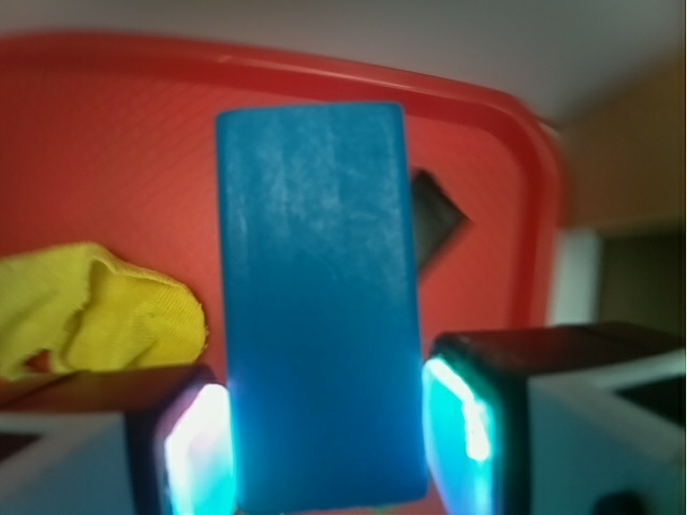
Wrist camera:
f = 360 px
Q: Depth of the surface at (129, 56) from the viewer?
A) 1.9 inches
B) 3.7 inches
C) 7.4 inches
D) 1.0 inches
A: C
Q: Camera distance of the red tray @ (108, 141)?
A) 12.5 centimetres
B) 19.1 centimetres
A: B
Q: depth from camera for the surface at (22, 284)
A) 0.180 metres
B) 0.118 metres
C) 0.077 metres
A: A
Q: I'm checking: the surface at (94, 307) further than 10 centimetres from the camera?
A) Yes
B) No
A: A
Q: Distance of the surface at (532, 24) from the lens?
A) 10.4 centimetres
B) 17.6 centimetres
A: B
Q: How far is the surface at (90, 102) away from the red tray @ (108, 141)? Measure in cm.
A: 2.6 centimetres.
